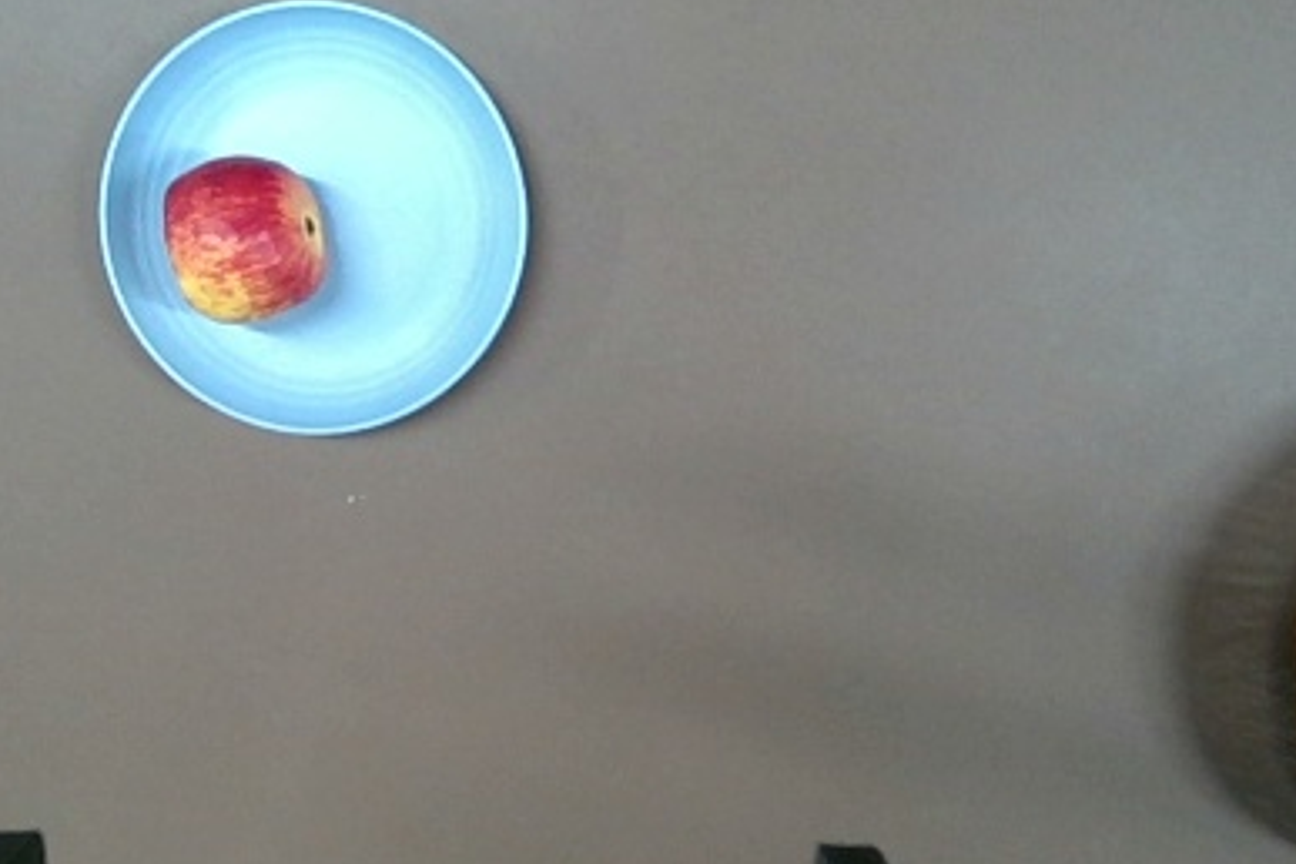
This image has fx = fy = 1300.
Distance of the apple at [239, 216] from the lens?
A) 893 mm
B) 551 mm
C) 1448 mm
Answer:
B) 551 mm
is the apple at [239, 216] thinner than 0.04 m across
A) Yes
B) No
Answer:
B) No
